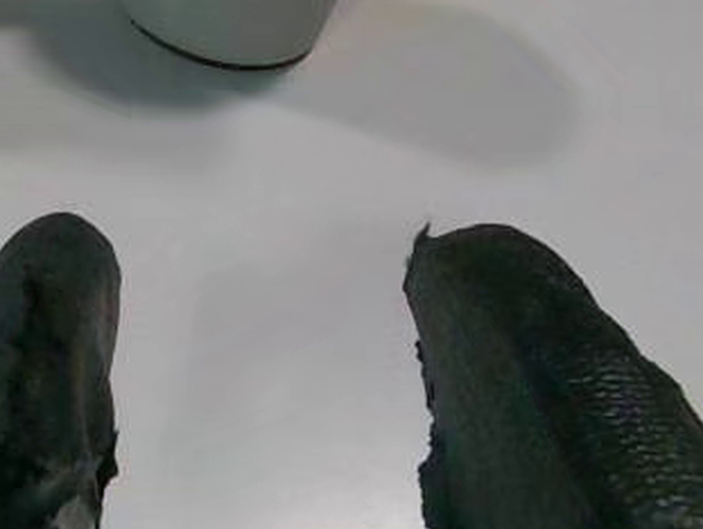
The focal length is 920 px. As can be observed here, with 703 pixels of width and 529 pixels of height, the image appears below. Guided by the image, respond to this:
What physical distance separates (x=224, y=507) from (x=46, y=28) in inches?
6.73

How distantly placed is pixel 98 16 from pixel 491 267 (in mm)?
244

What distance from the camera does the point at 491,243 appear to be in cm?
8.9

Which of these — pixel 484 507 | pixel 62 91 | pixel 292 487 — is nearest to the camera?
pixel 484 507

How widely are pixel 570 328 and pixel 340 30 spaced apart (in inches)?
10.43

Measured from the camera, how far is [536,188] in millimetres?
296

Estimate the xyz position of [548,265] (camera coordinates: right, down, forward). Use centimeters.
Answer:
(1.7, 0.0, 8.3)

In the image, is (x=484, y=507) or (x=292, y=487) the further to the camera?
(x=292, y=487)

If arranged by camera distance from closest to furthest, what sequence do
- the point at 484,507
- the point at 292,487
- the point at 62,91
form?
the point at 484,507 → the point at 292,487 → the point at 62,91

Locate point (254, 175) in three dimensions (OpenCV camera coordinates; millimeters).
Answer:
(-28, -26, 266)

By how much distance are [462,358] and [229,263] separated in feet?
0.540

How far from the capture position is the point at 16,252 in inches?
3.30

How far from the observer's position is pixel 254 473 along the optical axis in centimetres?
20.3

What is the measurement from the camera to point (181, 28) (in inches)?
11.12

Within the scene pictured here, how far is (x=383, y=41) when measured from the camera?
32.6cm

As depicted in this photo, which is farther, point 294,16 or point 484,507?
point 294,16

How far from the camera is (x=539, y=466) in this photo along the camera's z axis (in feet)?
0.227

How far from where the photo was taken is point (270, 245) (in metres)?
0.250

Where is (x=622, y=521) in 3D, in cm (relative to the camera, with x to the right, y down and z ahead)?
(1.7, 1.6, 6.3)

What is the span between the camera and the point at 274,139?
0.279 m

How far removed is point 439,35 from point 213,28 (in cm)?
9.4
